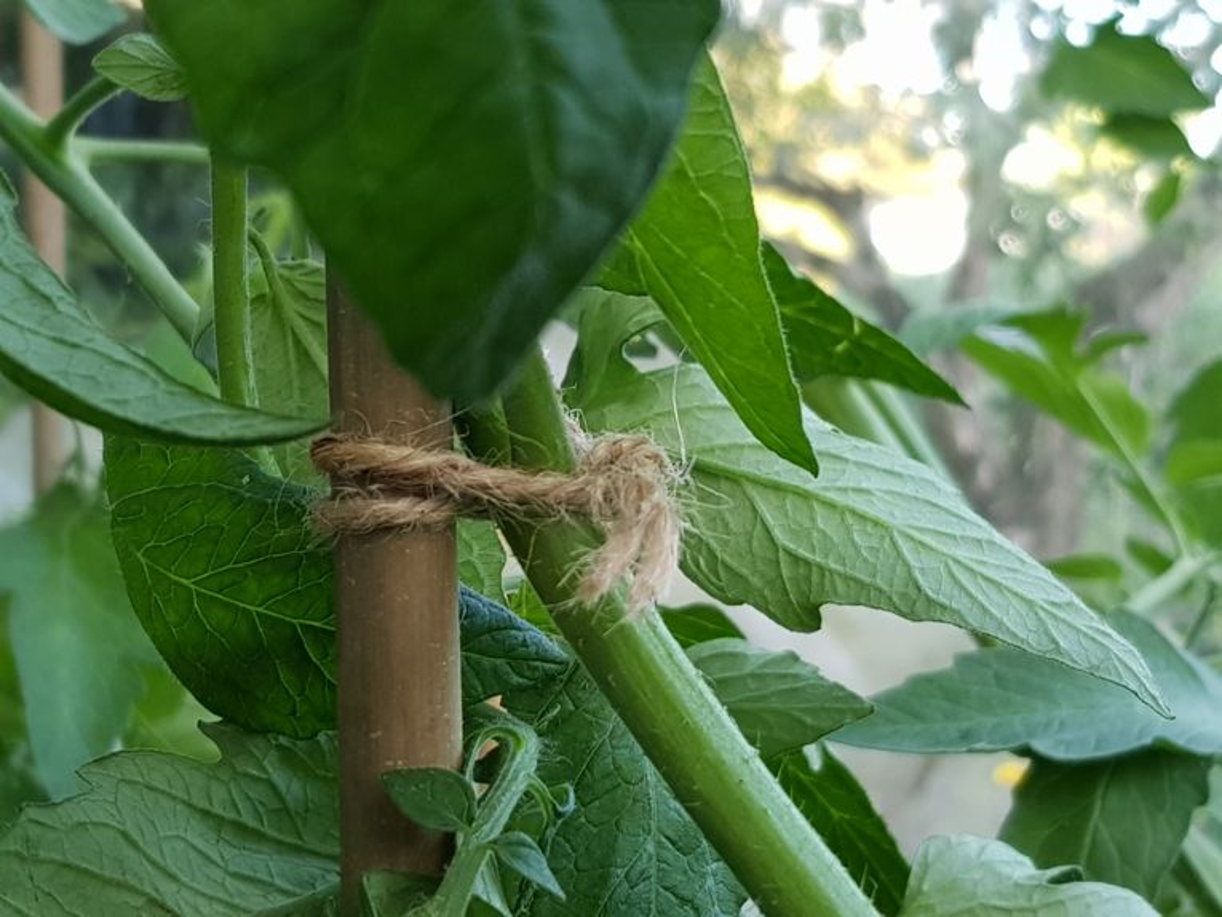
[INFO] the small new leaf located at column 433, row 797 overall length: 1.2cm
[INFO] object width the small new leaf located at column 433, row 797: 0.8cm
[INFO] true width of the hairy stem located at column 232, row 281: 0.5cm
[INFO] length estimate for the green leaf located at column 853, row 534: 8.8cm
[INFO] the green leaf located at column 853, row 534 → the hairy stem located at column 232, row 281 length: 9.0cm
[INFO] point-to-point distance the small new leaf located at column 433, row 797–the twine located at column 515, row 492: 3.8cm
